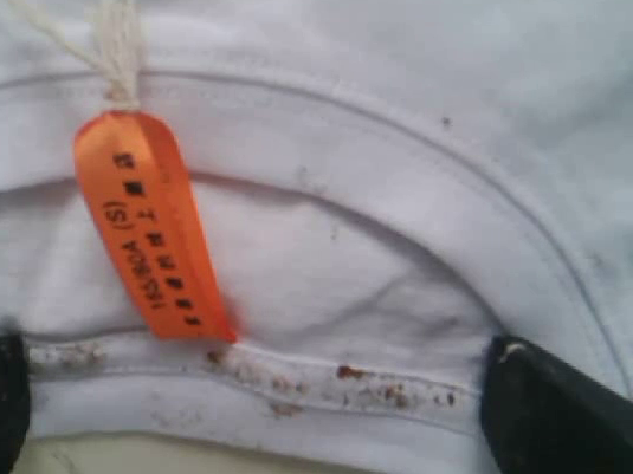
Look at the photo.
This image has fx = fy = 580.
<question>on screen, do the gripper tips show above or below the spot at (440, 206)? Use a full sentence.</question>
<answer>In the picture, the gripper tips are below the spot at (440, 206).</answer>
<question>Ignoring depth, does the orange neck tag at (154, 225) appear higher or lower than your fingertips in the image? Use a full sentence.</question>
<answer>In the image, the orange neck tag at (154, 225) appears higher than the fingertips.</answer>
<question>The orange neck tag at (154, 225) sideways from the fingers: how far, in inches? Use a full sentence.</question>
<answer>The side-to-side move that centers the gripper on the orange neck tag at (154, 225) is 0.7in left.</answer>
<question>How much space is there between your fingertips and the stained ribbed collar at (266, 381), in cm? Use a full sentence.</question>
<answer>The stained ribbed collar at (266, 381) lies roughly 0.3cm from the fingertips.</answer>
